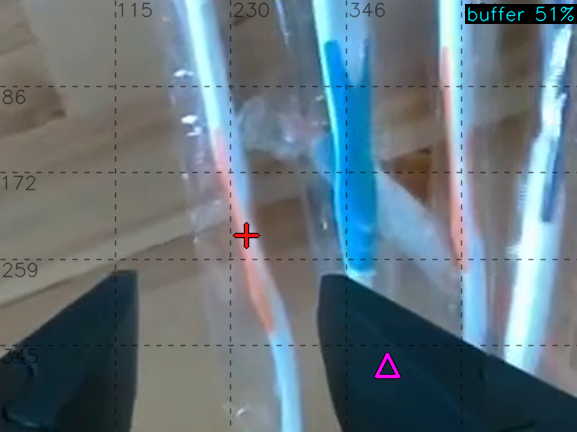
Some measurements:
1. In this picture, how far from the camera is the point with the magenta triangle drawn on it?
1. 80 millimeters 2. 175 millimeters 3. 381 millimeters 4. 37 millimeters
1. 80 millimeters
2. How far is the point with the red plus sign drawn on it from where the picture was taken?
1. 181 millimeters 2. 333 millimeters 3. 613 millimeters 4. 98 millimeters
1. 181 millimeters
